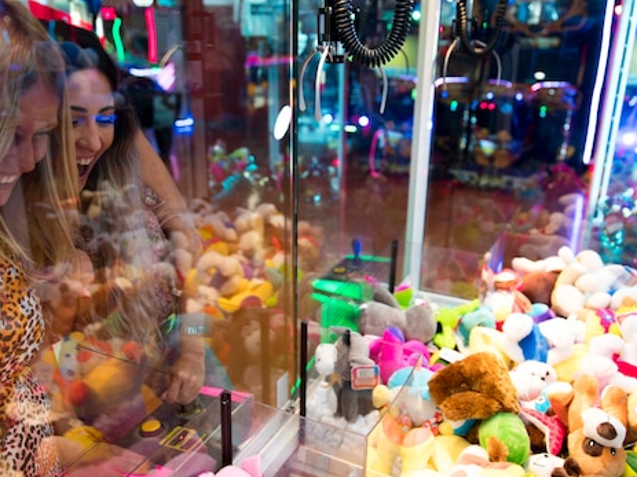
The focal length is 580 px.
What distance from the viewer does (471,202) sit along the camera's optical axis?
311 cm

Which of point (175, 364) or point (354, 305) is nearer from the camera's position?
point (175, 364)

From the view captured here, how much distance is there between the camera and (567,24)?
2540 mm

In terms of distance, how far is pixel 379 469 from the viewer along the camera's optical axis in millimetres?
1346

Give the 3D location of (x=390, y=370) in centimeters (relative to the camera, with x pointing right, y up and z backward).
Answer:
(20, -38, -168)

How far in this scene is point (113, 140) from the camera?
103 cm

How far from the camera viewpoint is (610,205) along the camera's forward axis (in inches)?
100

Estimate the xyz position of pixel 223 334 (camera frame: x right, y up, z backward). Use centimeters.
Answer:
(-26, -26, -156)

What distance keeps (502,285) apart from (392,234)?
79 centimetres

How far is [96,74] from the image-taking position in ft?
3.09

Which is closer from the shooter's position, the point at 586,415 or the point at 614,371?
the point at 586,415

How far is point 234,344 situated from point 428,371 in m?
0.54

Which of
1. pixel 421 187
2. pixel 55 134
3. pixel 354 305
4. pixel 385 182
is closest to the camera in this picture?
pixel 55 134

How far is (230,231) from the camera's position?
1.90m

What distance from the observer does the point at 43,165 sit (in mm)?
847

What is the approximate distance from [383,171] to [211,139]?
6.15ft

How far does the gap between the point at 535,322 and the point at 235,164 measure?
1.15m

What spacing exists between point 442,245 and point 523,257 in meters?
0.39

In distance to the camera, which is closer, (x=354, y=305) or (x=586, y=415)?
(x=586, y=415)

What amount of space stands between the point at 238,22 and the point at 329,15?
0.75m

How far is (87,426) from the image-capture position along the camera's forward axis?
1.13 metres

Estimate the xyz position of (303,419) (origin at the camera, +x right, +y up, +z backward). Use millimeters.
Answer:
(-35, -405, -1304)

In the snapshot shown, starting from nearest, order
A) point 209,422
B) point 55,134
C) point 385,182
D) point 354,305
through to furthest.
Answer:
point 55,134
point 209,422
point 354,305
point 385,182
